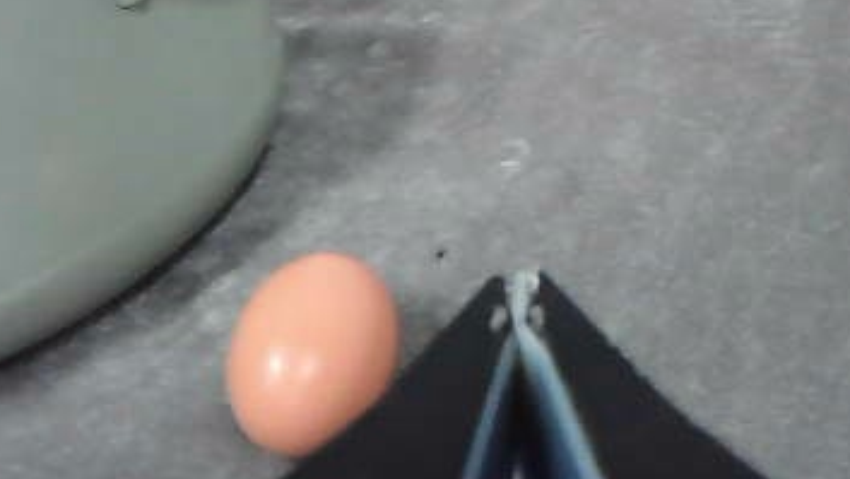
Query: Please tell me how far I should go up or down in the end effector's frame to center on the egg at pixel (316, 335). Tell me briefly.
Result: 84 mm down.
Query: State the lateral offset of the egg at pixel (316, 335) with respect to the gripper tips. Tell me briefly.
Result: Maybe 51 mm left.
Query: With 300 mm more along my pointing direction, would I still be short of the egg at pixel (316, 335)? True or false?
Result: false
